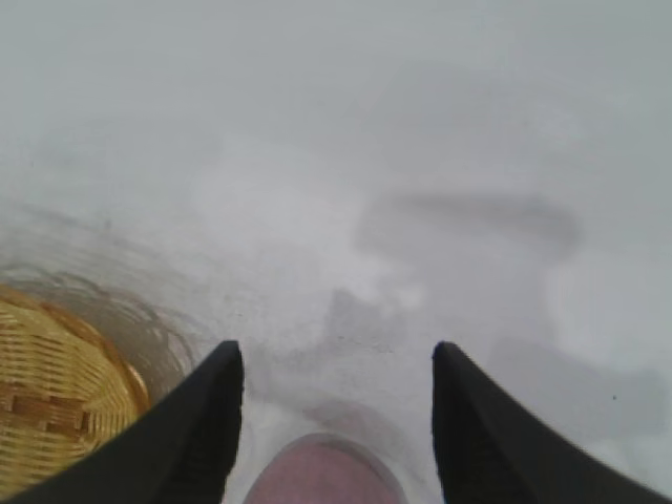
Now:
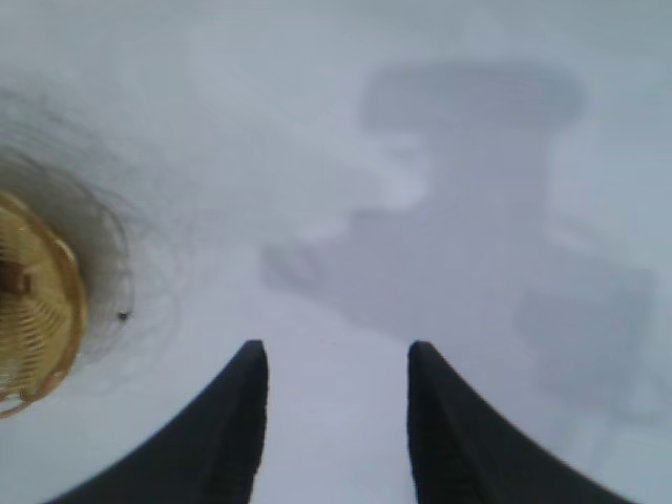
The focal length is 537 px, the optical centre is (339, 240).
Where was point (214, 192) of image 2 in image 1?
[287, 301]
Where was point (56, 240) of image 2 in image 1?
[126, 366]
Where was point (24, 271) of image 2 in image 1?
[83, 407]
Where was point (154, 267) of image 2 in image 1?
hidden
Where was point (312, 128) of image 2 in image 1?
[387, 224]
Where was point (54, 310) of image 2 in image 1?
hidden
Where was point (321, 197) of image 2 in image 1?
[404, 295]
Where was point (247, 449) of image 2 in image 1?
on the gripper
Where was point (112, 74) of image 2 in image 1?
[179, 192]
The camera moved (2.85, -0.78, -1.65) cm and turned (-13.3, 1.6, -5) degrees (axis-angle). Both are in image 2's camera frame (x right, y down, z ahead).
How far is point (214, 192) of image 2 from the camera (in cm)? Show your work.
In image 1: (287, 301)
Lens distortion: small
With the camera's turn undone = (287, 301) rotated by (13.3, -1.6, 5) degrees = (272, 170)
Parallax in x = 272 - 214 = 58 px
Pixels from centre = 272 - 339 = -67 px
Depth = (focal length * move right - pixels from centre * move ahead) / parallax = (537 * 2.85 - (-67) * (-1.65)) / 58 = (1530.45 - 110.55) / 58 = 1419.9 / 58 = 24.5 cm
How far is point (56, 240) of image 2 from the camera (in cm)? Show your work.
In image 1: (126, 366)
Lens distortion: small
With the camera's turn undone = (126, 366) rotated by (13.3, -1.6, 5) degrees = (109, 221)
Parallax in x = 109 - 56 = 53 px
Pixels from centre = 109 - 339 = -230 px
Depth = (focal length * move right - pixels from centre * move ahead) / parallax = (537 * 2.85 - (-230) * (-1.65)) / 53 = (1530.45 - 379.5) / 53 = 1150.95 / 53 = 21.7 cm
